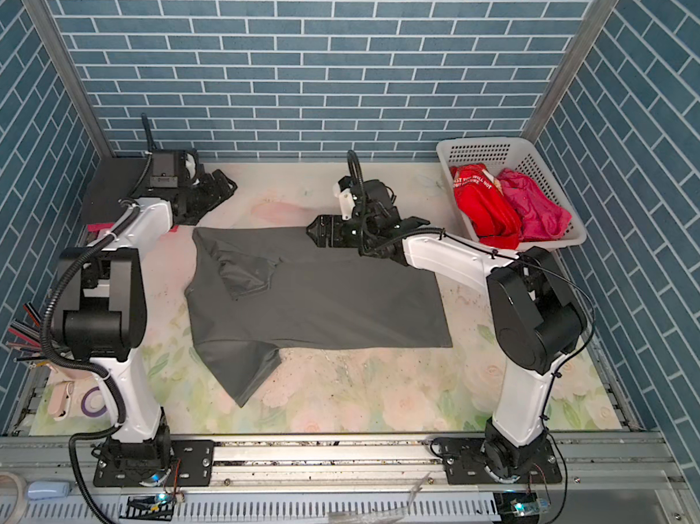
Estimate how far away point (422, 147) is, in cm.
124.1
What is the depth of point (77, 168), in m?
1.104
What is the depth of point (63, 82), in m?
1.031
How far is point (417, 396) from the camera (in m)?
0.831
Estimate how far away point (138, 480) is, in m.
0.686
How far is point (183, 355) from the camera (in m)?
0.881
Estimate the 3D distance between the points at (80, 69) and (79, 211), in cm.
35.4
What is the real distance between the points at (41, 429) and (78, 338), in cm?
43.1
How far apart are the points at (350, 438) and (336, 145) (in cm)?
74.3
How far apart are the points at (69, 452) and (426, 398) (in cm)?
63.9
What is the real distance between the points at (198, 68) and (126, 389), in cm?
74.0
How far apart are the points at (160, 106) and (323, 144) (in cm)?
45.6
